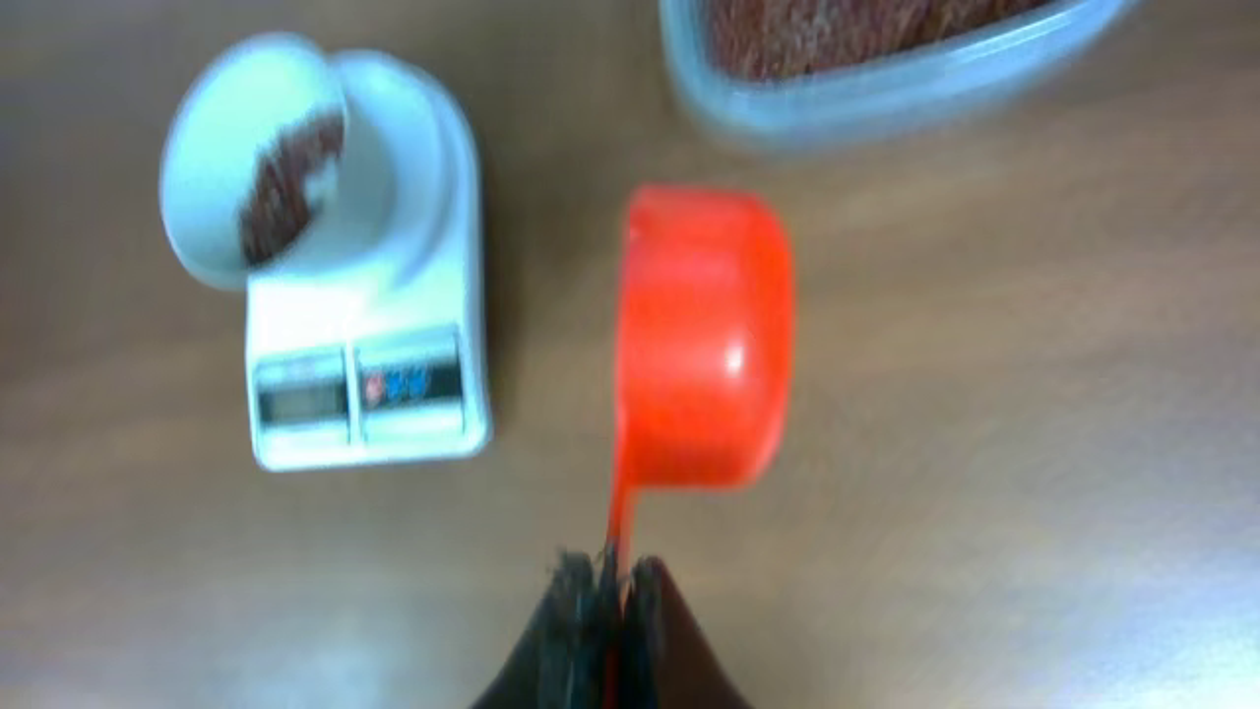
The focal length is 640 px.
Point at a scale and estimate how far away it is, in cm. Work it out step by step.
Position in the image: (365, 323)
Opposite edges: (309, 42), (342, 464)
Apparent size = sqrt((342 - 309)**2 + (464 - 42)**2) = 423 px
Actual size ~ 21.2 cm
Depth = focal length * actual size / apparent size = 640 * 21.2 / 423 = 32.1 cm
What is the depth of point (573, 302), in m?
0.327
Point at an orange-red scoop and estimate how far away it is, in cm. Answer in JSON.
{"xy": [705, 316], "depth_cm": 9.6}
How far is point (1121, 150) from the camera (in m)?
0.251
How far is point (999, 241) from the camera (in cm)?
26.2
